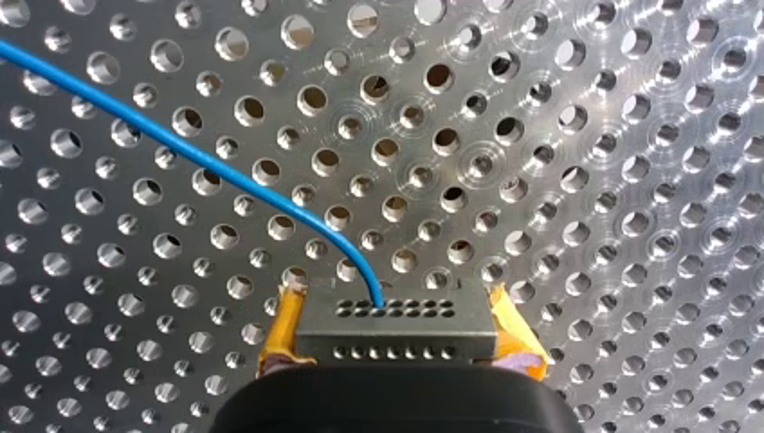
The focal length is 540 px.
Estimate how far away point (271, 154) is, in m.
0.177
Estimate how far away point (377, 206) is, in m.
0.185
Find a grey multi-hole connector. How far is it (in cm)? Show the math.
Location: (433, 327)
Edge pixels: (299, 323), (492, 320)
Span in pixels = sqrt((492 - 299)^2 + (323 - 320)^2) = 193 px
Physical span ≈ 4.0 cm
Distance from the camera = focal length * physical span / span in pixels = 540 * 4.0 / 193 = 11.2 cm
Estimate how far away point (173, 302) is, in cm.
19.8
